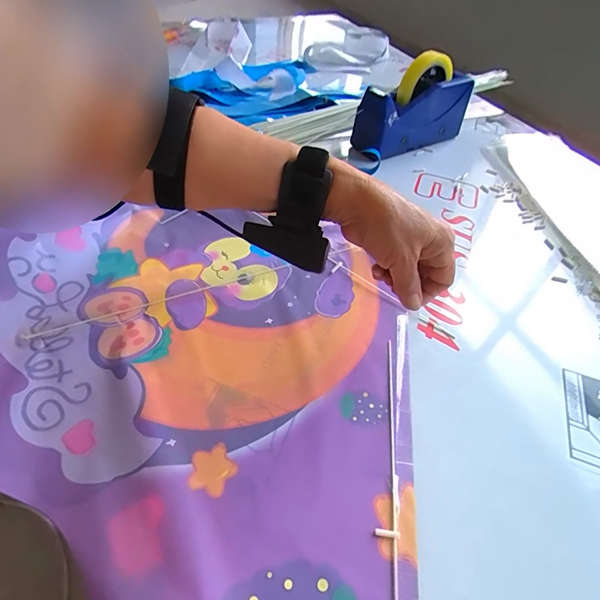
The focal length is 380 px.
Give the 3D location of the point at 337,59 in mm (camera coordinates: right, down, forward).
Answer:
(96, -611, 972)

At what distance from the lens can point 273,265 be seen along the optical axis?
44.4 centimetres

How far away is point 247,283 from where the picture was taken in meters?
0.42

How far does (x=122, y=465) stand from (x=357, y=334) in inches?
9.21

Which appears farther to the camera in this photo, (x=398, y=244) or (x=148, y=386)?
(x=148, y=386)

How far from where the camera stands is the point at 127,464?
0.30 m

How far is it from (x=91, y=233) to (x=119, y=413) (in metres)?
0.22

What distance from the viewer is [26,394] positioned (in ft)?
1.10

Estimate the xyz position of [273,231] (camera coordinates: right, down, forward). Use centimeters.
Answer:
(-2.1, -5.5, 30.8)

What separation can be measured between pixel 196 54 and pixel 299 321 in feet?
2.91

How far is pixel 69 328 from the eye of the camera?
374mm

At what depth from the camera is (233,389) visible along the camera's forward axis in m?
0.34

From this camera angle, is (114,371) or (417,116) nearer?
(114,371)

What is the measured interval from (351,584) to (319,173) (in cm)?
27.7

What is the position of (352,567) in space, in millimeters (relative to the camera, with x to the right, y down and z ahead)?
(35, 181, 258)

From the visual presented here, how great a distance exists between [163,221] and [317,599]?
423 millimetres

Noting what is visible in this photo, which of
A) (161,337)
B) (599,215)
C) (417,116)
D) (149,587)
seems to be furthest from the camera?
(599,215)

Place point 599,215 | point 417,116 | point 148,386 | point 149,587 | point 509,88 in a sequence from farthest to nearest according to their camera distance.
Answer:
point 509,88 > point 599,215 > point 417,116 > point 148,386 > point 149,587

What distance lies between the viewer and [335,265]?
444mm

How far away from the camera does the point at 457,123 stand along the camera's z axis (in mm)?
672

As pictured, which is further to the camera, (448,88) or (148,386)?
(448,88)

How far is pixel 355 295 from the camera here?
42.5 cm

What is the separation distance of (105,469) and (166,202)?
21.5 cm
